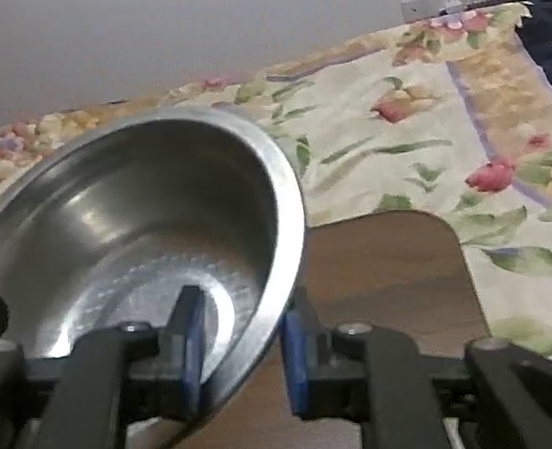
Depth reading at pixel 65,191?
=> ~20.8 cm
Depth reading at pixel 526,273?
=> ~68.8 cm
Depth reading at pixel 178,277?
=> ~19.6 cm
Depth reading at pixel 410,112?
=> ~107.7 cm
